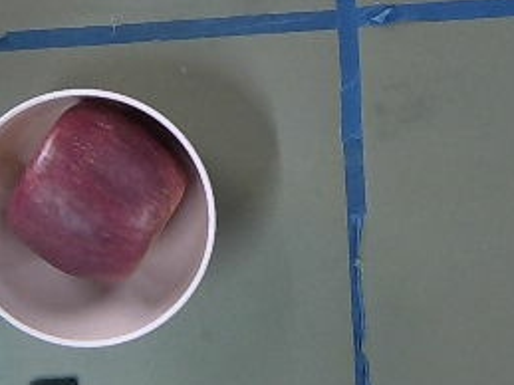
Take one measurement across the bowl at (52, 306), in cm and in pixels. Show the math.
Physical size ≈ 11.9 cm
Edge pixels: (85, 90), (85, 346)
Size in the image = 346 − 90 = 256 px
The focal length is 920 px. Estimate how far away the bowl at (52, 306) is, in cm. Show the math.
Depth = focal length × physical size / size in the image = 920 × 11.9 / 256 = 42.8 cm
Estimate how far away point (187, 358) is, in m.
0.480
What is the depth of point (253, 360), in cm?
47.9
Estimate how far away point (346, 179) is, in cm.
47.0
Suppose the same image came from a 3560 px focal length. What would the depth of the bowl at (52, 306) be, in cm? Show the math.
Depth = focal length × physical size / size in the image = 3560 × 11.9 / 256 = 165.5 cm
